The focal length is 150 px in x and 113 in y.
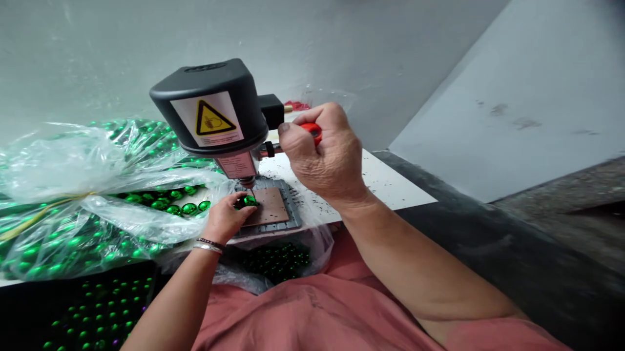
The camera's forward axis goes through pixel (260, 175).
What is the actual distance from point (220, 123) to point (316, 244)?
15.22 inches

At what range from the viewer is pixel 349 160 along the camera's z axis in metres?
0.121

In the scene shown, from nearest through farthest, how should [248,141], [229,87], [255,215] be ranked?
[229,87]
[248,141]
[255,215]

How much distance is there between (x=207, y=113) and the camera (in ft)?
0.346

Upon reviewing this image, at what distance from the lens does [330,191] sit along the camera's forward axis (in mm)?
135

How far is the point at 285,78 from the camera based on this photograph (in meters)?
0.712

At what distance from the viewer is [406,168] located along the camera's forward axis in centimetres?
125.9

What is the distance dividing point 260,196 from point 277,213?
6.9 cm

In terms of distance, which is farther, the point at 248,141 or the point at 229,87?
the point at 248,141

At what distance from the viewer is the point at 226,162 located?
18.2cm

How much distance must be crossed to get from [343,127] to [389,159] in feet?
5.488

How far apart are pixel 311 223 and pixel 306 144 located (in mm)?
282

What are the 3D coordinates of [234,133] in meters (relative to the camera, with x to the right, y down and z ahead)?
(-0.021, -0.045, 0.123)

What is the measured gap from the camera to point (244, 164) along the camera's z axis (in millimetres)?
191

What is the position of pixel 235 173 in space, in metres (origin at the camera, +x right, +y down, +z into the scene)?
(-0.034, -0.003, 0.206)

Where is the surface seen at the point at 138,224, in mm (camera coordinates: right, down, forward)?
(-245, 130, 306)

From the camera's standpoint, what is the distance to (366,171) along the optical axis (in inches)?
17.04

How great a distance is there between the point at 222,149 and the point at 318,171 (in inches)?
3.35

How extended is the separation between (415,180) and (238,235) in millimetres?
1511

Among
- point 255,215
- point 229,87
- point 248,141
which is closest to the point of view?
point 229,87

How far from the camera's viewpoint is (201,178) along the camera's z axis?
38.7cm
